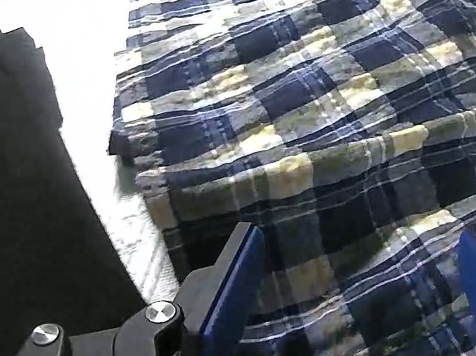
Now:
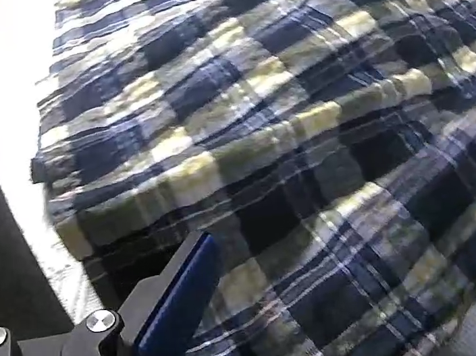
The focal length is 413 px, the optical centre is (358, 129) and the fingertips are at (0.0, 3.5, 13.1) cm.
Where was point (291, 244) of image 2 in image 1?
[362, 248]
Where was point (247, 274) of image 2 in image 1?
[316, 269]
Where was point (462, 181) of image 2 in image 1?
out of view
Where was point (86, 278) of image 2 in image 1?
[160, 252]
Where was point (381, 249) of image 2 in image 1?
[445, 267]
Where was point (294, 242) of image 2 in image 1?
[366, 247]
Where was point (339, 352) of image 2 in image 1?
[383, 352]
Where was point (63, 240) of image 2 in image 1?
[150, 214]
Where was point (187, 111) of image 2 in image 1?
[278, 111]
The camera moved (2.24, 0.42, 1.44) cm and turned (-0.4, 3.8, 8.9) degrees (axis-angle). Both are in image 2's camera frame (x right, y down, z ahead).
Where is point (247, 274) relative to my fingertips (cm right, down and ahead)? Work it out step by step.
In image 1: (316, 269)
Lens distortion: too large to triangulate
Estimated depth ~ 12.6 cm
Right of the camera ~ -3.7 cm
Down from the camera ~ 4.8 cm
Offset = (right, down, depth) - fingertips = (-3.7, 4.8, 12.6) - (0.0, 3.5, 13.1) = (-3.7, 1.3, -0.5) cm
Between the fingers? maybe
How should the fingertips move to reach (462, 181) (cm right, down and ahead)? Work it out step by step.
In image 1: out of view, so can't triangulate
Estimated depth ~ 13.7 cm
Right of the camera = (x - centre x) * depth / focal length = (462 - 358) * 13.7 / 413 = 3.4 cm
Down from the camera = (y - centre y) * depth / focal length = (181 - 129) * 13.7 / 413 = 1.7 cm
Offset = (right, down, depth) - fingertips = (3.4, 1.7, 13.7) - (0.0, 3.5, 13.1) = (3.4, -1.8, 0.6) cm
Between the fingers? maybe
